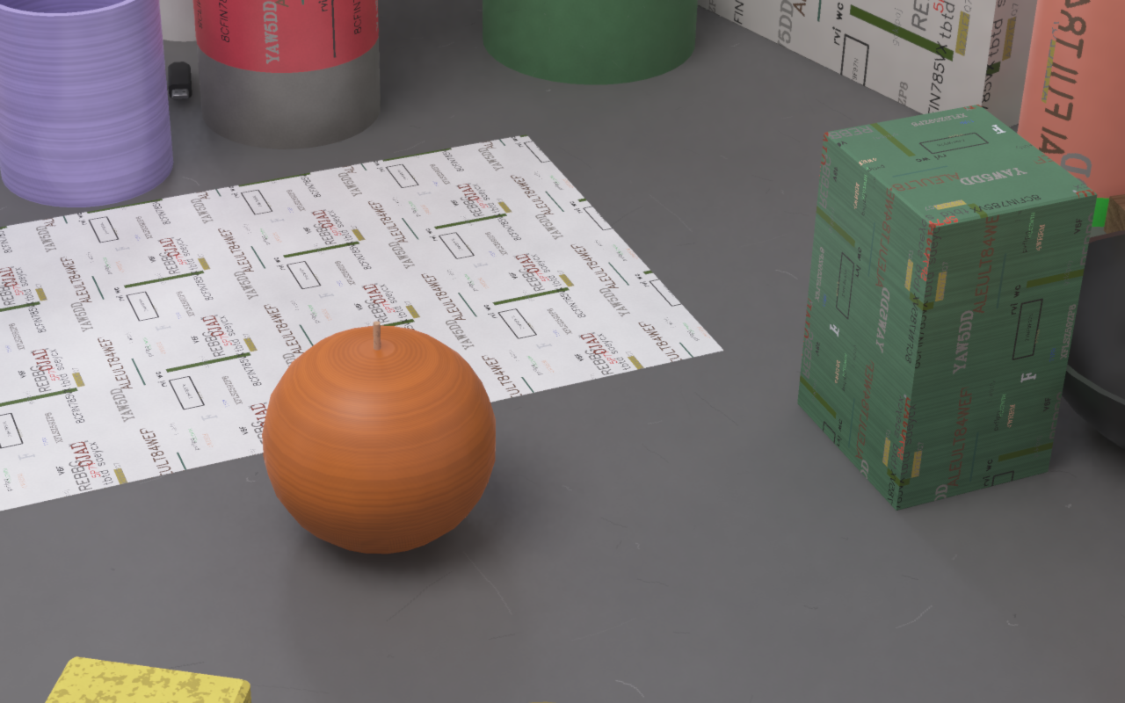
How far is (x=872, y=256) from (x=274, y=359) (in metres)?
0.251

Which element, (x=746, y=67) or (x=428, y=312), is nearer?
(x=428, y=312)

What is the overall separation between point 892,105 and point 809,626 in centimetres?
41.7

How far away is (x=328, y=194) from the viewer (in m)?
0.975

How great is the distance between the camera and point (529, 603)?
2.394ft

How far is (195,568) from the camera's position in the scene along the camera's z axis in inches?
29.21

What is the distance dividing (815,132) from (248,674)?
465 mm

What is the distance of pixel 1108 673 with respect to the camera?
0.705 metres

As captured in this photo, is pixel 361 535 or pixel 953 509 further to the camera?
pixel 953 509

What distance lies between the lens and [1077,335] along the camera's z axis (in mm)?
851

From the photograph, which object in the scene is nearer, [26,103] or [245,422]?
[245,422]

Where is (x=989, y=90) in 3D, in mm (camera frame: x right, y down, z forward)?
(206, -126, 1023)

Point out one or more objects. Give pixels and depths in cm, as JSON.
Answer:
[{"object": "plug", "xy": [179, 80], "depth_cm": 105.5}]

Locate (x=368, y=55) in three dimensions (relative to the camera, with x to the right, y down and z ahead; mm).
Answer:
(-93, -142, 1016)

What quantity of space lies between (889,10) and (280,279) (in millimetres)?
347

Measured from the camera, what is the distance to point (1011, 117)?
104.5cm

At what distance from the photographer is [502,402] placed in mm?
834

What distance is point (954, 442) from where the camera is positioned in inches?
30.38
